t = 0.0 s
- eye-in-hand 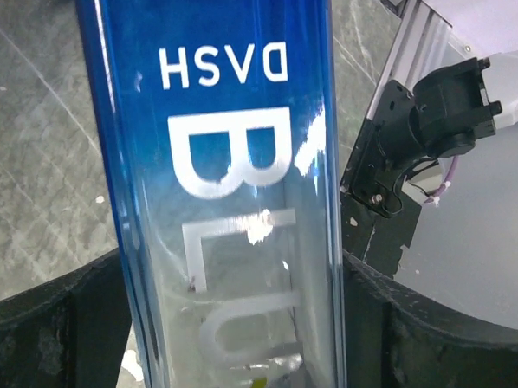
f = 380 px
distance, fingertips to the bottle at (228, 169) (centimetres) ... 6.2
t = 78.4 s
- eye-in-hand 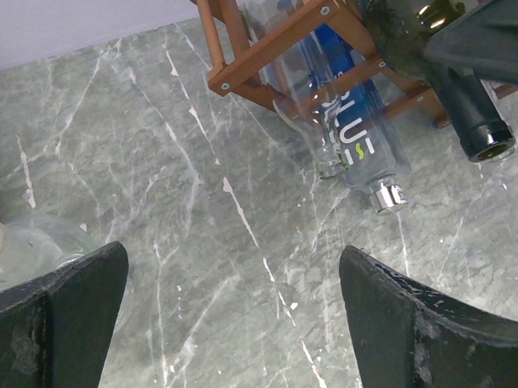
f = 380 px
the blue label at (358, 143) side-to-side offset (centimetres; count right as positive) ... 12.1
